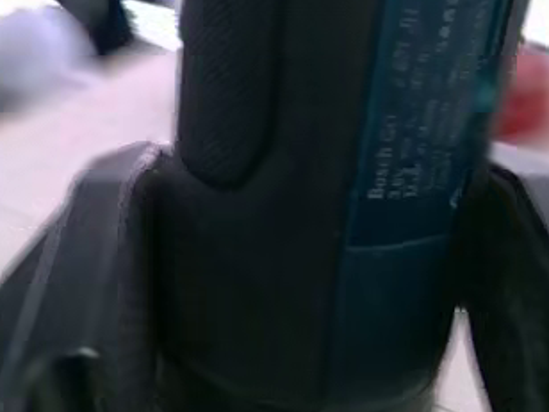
What depth would a depth sensor at the camera report for the spot at pixel (232,125)? I need it in m. Round it. Leave out the unit. -> 0.07
Tell me if the spot at pixel (172,307) is nearer to the camera than 0.061 m. Reply YES or NO. -> NO
Tell me how far into the scene the spot at pixel (216,175) sits, measured from the camera. I need it in m. Round it. Leave out the unit. -> 0.07
Find the depth of the spot at pixel (357,154). I need it in m. Round it. Leave out the unit. -> 0.07
Please determine how far apart the spot at pixel (241,346) and the spot at pixel (357,154) are. I need it in m. Round it. Leave out the unit. -> 0.03
Find the depth of the spot at pixel (177,170). I need it in m. Round it. Leave out the unit. -> 0.08
In this picture, how far from the camera is the spot at pixel (241,346)? I need it in m. Round it. Leave out the unit. -> 0.08
depth from camera for the spot at pixel (548,204)
I need it in m. Round it. Leave out the unit. -> 0.07
